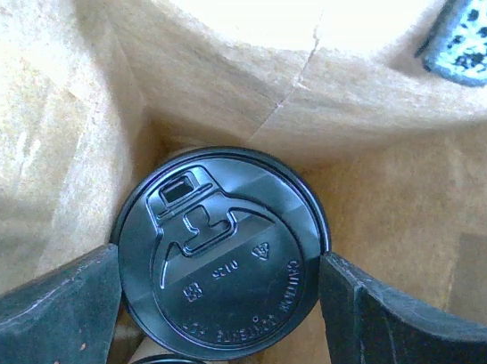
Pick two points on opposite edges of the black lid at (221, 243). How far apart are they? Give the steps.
Actual size ≈ 7.7 cm
Endpoints: (203, 148), (244, 355)
Apparent size = √((244 − 203)² + (355 − 148)²) = 211 px
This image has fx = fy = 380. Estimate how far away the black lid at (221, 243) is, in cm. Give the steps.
Distance from the camera = focal length × actual size ÷ apparent size = 380 × 7.7 ÷ 211 = 13.9 cm
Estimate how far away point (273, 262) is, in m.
0.140
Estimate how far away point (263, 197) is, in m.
0.141
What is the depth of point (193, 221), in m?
0.140
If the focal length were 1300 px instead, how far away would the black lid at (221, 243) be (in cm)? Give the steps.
Distance from the camera = focal length × actual size ÷ apparent size = 1300 × 7.7 ÷ 211 = 47.4 cm
